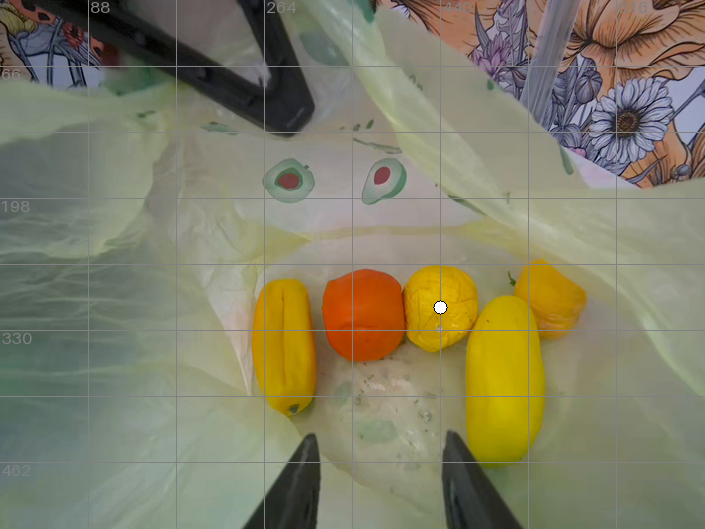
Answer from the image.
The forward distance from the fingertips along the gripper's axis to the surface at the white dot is fourteen centimetres.
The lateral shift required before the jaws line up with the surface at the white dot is five centimetres right.
